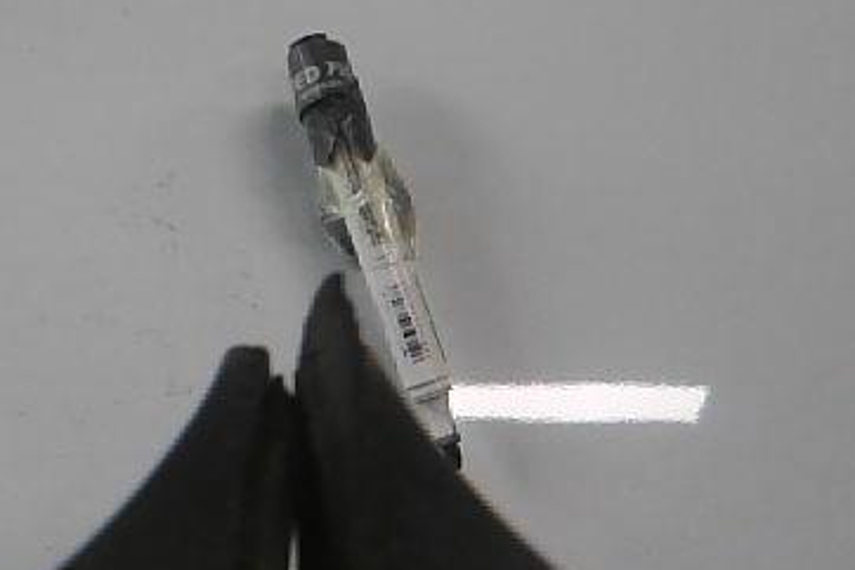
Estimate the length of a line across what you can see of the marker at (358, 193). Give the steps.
Real size ≈ 11.5 cm
Edge pixels: (293, 44), (448, 395)
Apparent size = √((448 − 293)² + (395 − 44)²) = 384 px
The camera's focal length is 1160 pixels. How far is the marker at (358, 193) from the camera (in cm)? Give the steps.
Depth = focal length × real size / apparent size = 1160 × 11.5 / 384 = 34.7 cm
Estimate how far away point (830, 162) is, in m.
0.386
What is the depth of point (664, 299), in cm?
37.2
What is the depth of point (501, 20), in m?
0.393
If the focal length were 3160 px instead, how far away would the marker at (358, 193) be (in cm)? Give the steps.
Depth = focal length × real size / apparent size = 3160 × 11.5 / 384 = 94.6 cm
